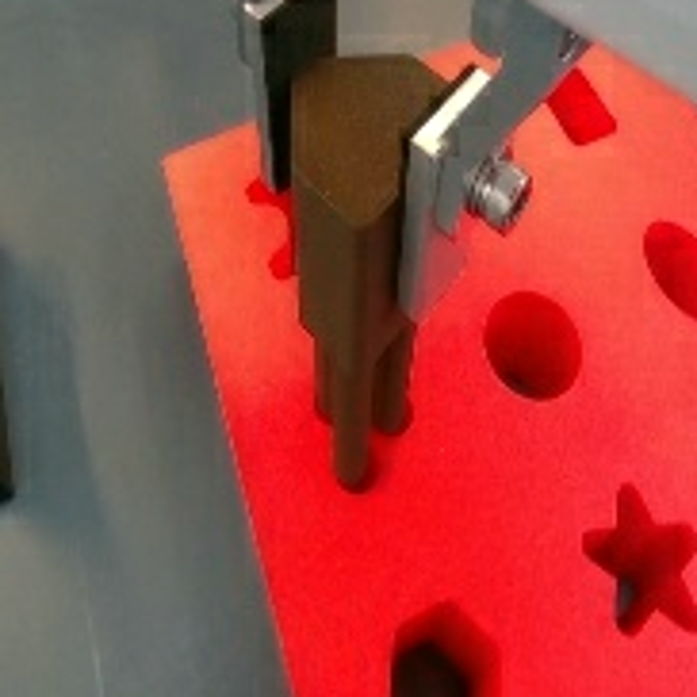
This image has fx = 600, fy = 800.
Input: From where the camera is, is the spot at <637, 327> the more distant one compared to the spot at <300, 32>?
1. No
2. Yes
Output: 2. Yes
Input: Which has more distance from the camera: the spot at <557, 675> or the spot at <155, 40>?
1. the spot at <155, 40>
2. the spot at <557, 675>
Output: 1. the spot at <155, 40>
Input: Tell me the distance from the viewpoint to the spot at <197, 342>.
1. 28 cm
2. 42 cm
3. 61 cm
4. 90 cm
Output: 1. 28 cm
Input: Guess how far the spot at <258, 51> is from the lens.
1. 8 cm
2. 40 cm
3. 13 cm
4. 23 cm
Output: 3. 13 cm
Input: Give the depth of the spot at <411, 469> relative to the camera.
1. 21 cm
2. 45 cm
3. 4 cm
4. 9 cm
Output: 1. 21 cm
